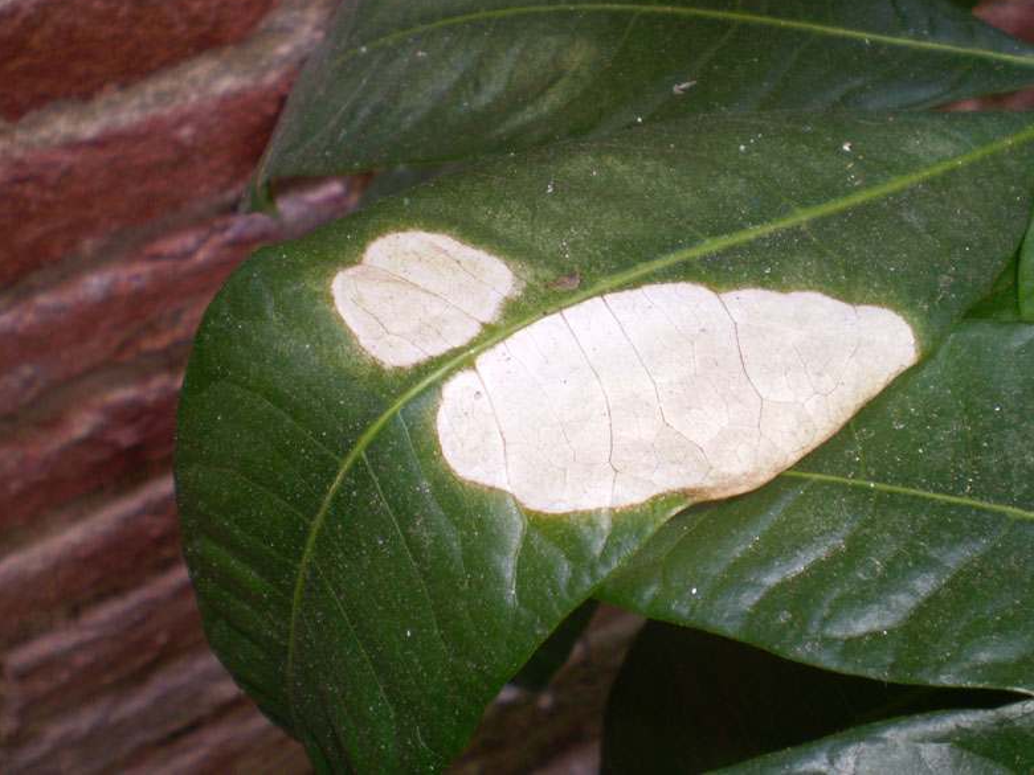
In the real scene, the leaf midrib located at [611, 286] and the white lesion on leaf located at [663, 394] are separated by 0.6 inches, point to point.
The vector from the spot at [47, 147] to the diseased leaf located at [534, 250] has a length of 5.1 inches.
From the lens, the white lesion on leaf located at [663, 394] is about 6.7 inches away.
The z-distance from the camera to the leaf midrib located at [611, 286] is 6.7 inches.
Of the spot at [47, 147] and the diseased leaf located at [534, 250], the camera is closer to the diseased leaf located at [534, 250].
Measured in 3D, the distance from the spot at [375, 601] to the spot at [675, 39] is 4.1 inches.
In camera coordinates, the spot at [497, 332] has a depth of 6.6 inches.
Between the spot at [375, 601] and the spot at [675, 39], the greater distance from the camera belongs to the spot at [675, 39].
